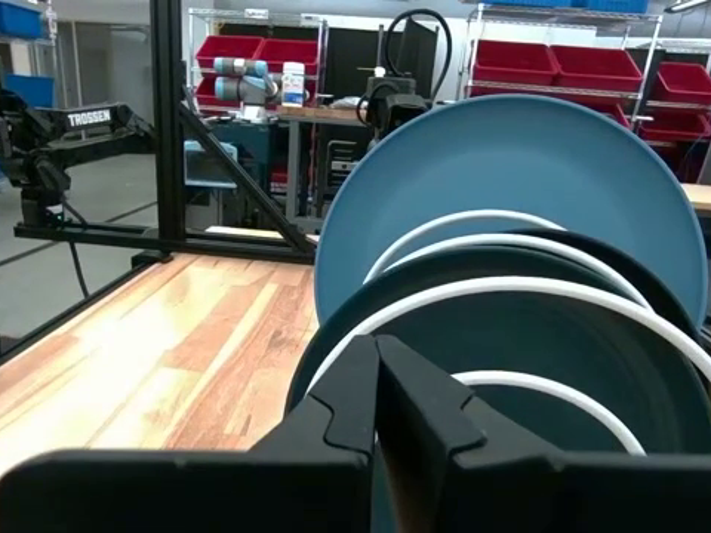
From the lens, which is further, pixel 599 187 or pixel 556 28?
pixel 556 28

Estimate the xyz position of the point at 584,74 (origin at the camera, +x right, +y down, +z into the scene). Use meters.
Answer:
(1.640, -1.379, 3.524)

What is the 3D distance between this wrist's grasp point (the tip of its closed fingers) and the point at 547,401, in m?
0.080

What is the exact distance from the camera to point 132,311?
1.804 feet

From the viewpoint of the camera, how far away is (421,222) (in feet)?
1.180

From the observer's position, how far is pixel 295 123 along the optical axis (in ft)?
8.437

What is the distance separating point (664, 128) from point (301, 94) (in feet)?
10.631

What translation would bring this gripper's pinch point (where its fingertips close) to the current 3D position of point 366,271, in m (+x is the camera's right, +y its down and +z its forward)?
(0.003, -0.015, 0.255)

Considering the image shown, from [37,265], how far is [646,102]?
177.55 inches

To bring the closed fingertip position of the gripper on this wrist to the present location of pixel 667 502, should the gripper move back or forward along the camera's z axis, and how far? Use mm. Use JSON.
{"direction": "back", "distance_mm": 73}

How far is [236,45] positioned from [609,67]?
9.126 ft

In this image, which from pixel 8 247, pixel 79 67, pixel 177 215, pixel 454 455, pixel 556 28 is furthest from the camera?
pixel 79 67

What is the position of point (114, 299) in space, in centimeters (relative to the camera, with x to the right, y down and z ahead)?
(-29.8, 4.1, 57.7)

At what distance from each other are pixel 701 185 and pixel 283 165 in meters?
2.298

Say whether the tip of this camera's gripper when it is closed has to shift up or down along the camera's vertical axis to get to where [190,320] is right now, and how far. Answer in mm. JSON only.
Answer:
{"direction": "down", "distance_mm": 43}

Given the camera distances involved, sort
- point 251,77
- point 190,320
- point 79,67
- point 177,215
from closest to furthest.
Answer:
1. point 190,320
2. point 177,215
3. point 251,77
4. point 79,67

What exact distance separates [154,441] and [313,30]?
4249 mm

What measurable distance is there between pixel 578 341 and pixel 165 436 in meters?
0.311

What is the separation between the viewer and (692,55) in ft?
13.453

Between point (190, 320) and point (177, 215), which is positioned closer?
point (190, 320)

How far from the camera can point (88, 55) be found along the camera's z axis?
13.995 ft

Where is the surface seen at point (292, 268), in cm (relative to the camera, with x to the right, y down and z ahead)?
(-9.9, 0.4, 74.7)

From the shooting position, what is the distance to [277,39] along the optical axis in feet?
12.798

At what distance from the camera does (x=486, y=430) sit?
0.211ft

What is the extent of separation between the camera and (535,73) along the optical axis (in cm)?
349.4

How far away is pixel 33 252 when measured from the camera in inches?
117.76

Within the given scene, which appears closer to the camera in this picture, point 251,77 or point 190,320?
point 190,320
